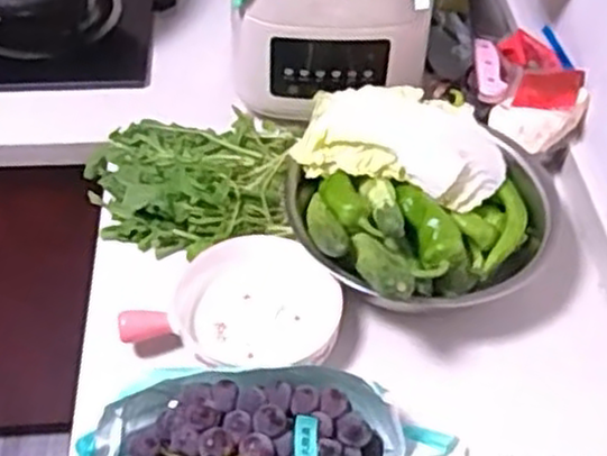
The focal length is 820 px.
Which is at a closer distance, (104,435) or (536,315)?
(104,435)

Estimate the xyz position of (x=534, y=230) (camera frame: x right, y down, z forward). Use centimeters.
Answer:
(22.6, 0.2, 83.5)

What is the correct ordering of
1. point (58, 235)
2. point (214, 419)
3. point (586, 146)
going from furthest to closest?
point (58, 235) > point (586, 146) > point (214, 419)

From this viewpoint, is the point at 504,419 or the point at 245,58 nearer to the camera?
the point at 504,419

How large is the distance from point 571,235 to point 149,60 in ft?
1.832

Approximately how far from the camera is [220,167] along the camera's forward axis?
2.895ft

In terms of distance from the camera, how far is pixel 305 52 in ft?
2.906

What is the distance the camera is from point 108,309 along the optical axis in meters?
0.837

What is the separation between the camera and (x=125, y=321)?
732 mm

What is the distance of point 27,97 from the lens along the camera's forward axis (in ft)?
3.318

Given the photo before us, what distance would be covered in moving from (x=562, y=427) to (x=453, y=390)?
9.5cm

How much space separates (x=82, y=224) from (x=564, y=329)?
22.99 inches

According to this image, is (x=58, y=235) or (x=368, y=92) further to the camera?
(x=58, y=235)

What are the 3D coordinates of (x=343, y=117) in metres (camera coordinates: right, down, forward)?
(0.039, -0.110, 0.820)

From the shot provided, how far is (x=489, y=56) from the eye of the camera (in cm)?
95.3

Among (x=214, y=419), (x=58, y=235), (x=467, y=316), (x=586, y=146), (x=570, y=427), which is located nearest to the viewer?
(x=214, y=419)

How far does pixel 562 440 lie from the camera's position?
72.7 centimetres

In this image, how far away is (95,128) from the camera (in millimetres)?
1016

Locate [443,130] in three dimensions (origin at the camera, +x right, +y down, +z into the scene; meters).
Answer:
(0.136, -0.095, 0.819)

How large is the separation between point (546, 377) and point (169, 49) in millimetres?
626

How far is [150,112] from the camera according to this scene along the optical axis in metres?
1.013

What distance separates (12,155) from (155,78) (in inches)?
8.11

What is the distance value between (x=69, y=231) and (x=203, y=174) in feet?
0.870
